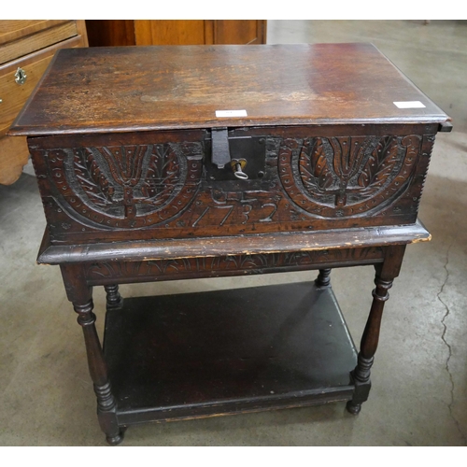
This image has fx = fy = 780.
Between the lower shelf and the background cabinet seen at (176, 31), the one lying at greater depth is the background cabinet.
For point (134, 63) versus point (383, 120), closer to the camera is point (383, 120).
distance from the lower shelf seen at (227, 352) to the wooden lid seen at (219, 88) is roughly 0.6 meters
Depth-wise, of point (304, 382) and the wooden lid, the nearer is the wooden lid.
